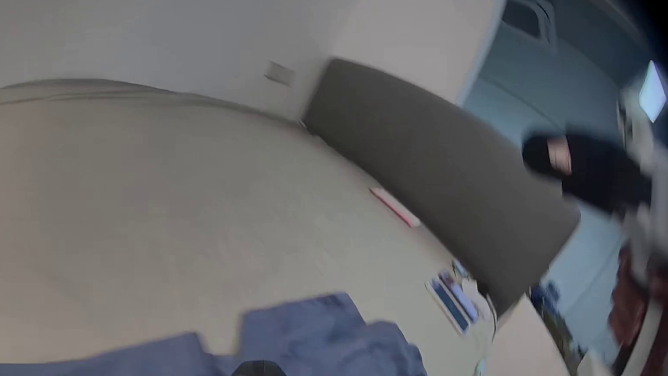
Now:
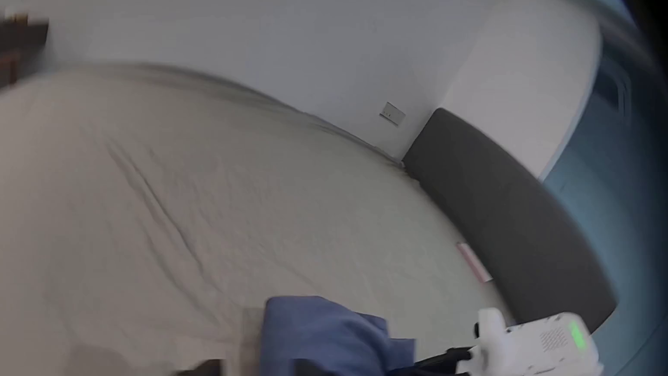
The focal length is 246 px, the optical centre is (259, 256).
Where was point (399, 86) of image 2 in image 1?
[282, 43]
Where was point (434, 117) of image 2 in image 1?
[330, 69]
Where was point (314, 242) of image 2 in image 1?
[93, 229]
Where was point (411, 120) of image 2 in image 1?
[303, 76]
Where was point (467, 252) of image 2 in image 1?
[383, 197]
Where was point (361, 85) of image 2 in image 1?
[239, 51]
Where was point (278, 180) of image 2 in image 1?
[82, 169]
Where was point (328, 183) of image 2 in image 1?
[159, 155]
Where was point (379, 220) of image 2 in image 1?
[228, 181]
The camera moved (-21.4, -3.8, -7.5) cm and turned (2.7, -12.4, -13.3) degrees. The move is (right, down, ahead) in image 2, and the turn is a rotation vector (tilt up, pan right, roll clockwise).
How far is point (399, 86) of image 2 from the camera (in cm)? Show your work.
In image 1: (282, 43)
Lens distortion: too large to triangulate
Depth ≈ 106.3 cm
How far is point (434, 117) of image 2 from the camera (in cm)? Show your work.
In image 1: (330, 69)
Lens distortion: too large to triangulate
Depth ≈ 114.0 cm
